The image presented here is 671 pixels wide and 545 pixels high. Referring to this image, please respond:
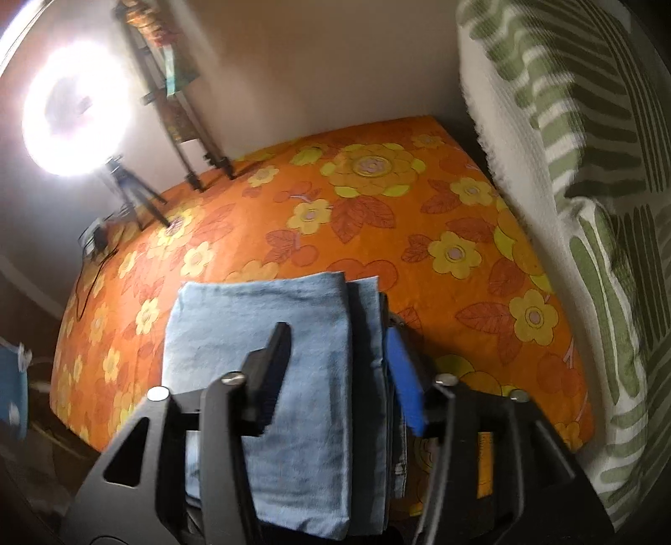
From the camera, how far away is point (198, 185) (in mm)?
485

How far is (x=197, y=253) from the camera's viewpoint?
1.264ft

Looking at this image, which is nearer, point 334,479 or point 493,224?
point 334,479

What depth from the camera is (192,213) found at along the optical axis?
1.511 ft

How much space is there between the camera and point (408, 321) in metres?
0.251

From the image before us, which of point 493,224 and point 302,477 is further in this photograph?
point 493,224

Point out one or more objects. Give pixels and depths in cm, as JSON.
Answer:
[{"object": "orange flowered bed cover", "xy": [378, 218], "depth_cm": 33.6}]

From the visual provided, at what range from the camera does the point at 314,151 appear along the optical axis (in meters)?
0.466

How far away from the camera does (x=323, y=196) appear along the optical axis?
383 mm

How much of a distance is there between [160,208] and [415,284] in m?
0.602

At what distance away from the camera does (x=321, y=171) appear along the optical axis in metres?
0.421

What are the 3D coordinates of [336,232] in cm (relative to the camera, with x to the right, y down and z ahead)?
(0.4, -4.8, 33.8)

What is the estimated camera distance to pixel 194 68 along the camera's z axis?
12.20 inches

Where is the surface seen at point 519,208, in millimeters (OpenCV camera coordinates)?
(277, -90, 306)

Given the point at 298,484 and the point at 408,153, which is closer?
the point at 298,484

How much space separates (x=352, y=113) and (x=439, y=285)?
0.416 m

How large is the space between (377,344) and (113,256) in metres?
0.682

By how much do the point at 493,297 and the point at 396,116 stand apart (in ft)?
1.430
